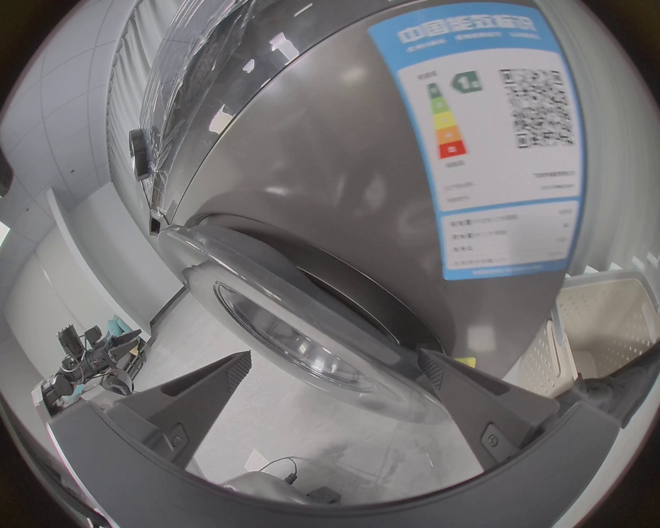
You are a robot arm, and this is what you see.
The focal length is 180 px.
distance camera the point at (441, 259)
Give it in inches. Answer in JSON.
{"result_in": 3.2}
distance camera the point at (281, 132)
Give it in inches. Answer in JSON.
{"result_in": 2.8}
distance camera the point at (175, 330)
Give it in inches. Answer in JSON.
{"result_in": 67.9}
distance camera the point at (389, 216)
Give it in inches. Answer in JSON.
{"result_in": 3.2}
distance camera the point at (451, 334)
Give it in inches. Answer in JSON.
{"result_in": 4.5}
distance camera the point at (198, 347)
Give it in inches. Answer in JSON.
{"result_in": 49.8}
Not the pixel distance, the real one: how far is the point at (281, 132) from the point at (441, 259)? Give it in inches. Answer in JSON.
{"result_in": 3.9}
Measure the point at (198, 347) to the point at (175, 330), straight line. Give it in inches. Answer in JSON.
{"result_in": 35.6}
